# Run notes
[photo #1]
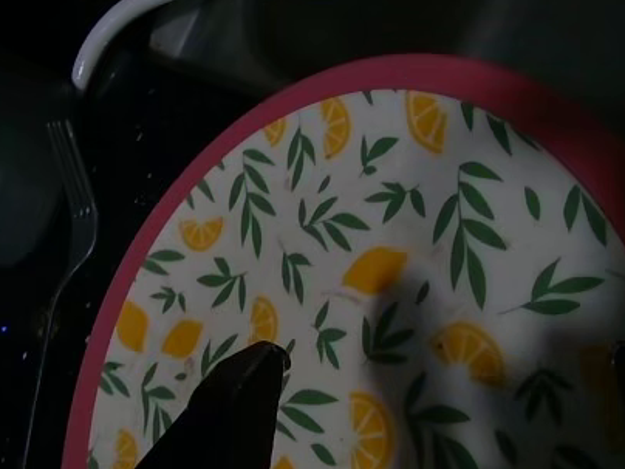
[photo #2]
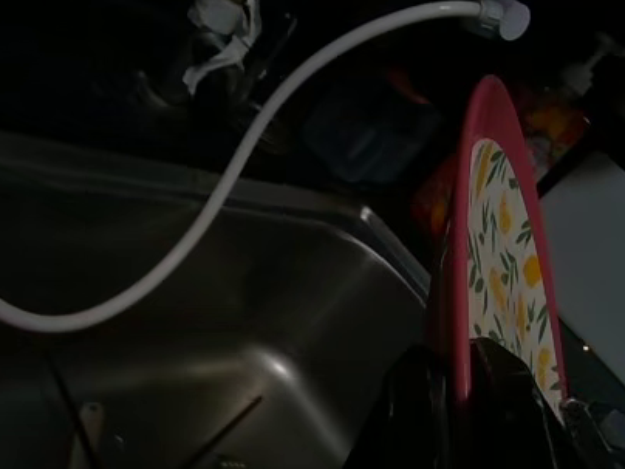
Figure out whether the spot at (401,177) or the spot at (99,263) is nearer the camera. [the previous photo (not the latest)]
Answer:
The closer one is the spot at (401,177).
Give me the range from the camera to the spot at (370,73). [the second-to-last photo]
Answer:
I'd say 17.5 cm.
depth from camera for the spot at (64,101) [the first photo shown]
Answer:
About 31.6 cm.
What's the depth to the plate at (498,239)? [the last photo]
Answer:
About 19.4 cm from the camera.
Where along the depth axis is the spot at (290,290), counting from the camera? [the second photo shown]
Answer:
I'd estimate 62.9 cm.
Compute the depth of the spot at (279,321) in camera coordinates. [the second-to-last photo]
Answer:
I'd estimate 17.9 cm.
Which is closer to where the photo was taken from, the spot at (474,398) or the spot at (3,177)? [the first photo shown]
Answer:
That's the spot at (474,398).
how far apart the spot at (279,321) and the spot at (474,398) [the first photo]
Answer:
It's about 6.7 cm.
